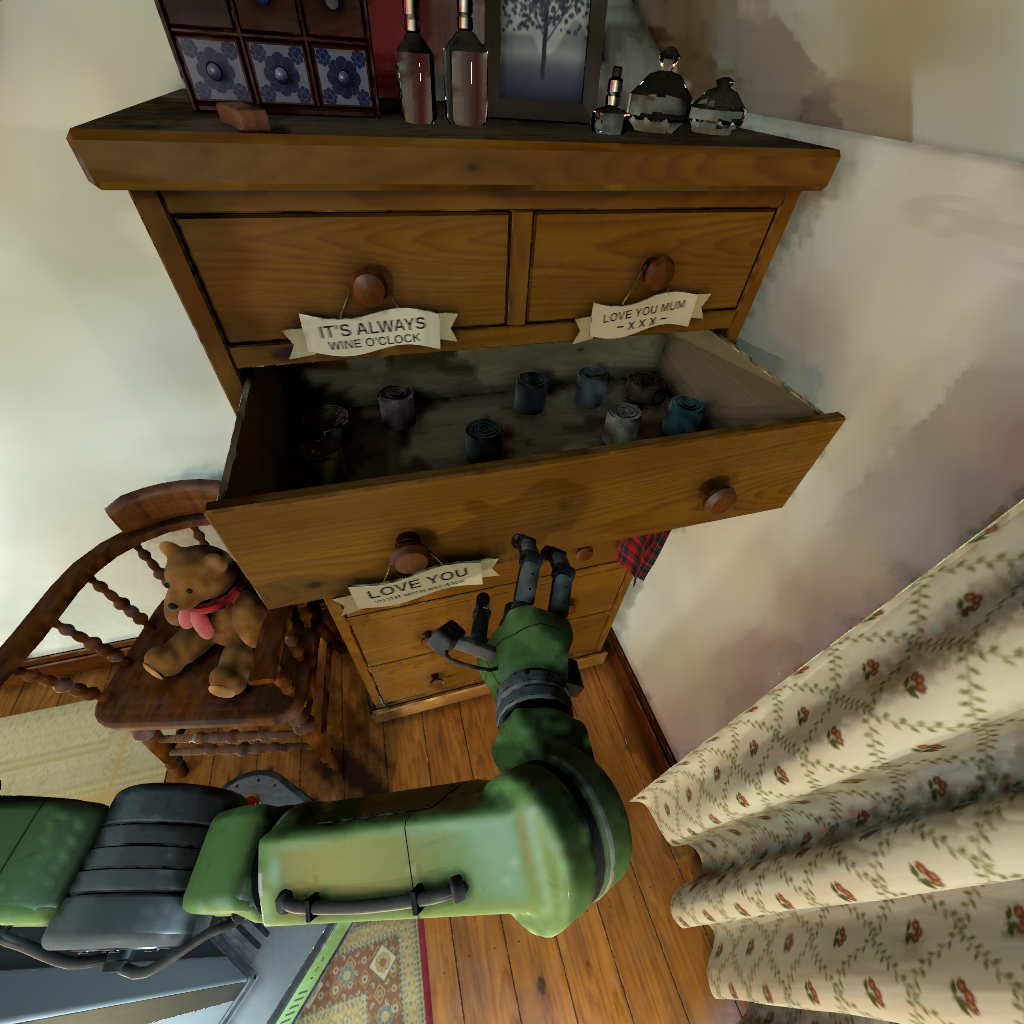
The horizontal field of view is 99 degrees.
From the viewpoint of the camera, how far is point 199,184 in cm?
43.0

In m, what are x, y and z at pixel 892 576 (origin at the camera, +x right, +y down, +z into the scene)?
(0.568, 0.096, 0.651)

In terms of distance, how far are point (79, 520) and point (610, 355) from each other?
143.0 cm

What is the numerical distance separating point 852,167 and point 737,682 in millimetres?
980

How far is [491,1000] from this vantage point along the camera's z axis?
1.087 m

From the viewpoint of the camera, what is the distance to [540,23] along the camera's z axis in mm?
563

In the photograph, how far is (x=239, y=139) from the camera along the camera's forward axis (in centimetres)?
41.6

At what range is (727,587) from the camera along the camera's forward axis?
3.306 ft

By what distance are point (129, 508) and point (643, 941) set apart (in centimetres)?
173.4

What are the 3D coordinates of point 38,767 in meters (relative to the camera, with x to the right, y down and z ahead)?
(-1.486, 0.802, 1.370)

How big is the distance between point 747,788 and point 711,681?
11.62 inches

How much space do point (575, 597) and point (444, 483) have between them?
0.923m

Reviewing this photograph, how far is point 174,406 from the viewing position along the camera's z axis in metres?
1.028

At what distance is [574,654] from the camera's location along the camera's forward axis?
1618 millimetres

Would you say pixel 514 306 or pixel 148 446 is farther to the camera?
pixel 148 446

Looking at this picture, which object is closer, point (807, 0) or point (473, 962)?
point (807, 0)

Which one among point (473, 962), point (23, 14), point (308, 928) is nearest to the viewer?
point (23, 14)

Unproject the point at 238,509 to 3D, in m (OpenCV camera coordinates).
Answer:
(-0.261, -0.002, 0.417)

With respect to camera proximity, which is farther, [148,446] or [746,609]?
[148,446]

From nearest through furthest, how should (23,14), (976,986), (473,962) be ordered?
(976,986)
(23,14)
(473,962)

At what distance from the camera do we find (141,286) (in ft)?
2.792

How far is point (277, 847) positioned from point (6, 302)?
1121 millimetres

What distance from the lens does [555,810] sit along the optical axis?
0.785ft
